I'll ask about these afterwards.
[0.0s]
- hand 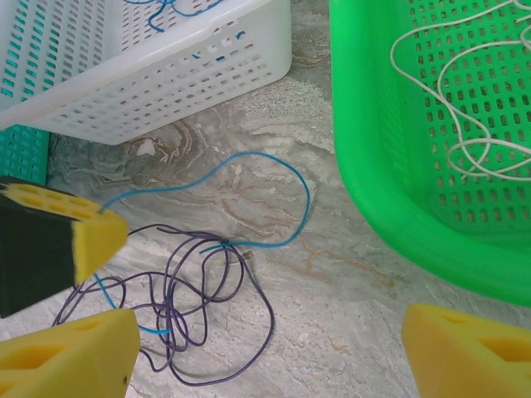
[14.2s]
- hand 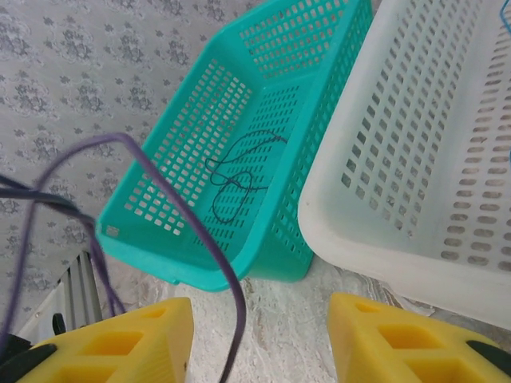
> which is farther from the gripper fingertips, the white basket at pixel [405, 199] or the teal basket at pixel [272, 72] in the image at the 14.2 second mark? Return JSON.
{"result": "teal basket"}
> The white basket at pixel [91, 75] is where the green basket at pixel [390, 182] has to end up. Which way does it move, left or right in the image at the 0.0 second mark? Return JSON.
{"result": "left"}
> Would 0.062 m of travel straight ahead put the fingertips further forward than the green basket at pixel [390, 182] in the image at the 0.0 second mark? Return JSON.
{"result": true}
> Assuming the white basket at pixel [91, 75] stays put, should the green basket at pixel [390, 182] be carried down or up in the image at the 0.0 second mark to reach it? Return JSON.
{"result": "up"}
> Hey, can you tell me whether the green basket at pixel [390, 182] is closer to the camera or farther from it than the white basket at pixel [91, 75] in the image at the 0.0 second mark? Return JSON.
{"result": "closer"}
